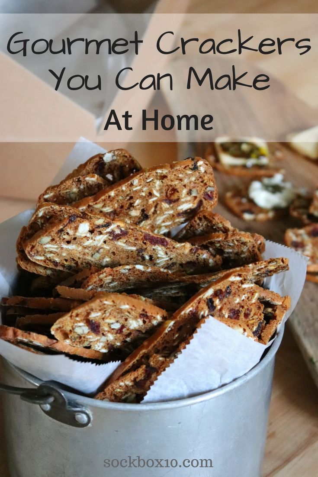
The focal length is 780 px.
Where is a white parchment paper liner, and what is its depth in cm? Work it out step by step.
Location: (225, 342)
Endpoints: (150, 402), (305, 259)
Span in pixels = sqrt((305 - 150)^2 + (402 - 259)^2) = 211 px
Physical span: about 9.0 cm
Distance = focal length * physical span / span in pixels = 780 * 9.0 / 211 = 33.3 cm
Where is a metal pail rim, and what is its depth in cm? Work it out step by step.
Location: (167, 403)
Endpoints: (26, 380), (268, 363)
Span in pixels = sqrt((268 - 26)^2 + (380 - 363)^2) = 243 px
Physical span: about 10.3 cm
Distance = focal length * physical span / span in pixels = 780 * 10.3 / 243 = 33.1 cm
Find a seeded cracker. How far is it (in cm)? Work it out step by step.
Location: (112, 247)
Endpoints: (26, 240), (219, 257)
Span in pixels = sqrt((219 - 26)^2 + (257 - 240)^2) = 194 px
Physical span: about 9.0 cm
Distance = focal length * physical span / span in pixels = 780 * 9.0 / 194 = 36.2 cm
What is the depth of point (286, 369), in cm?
48.8
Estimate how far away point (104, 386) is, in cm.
33.9
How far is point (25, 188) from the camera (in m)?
0.55
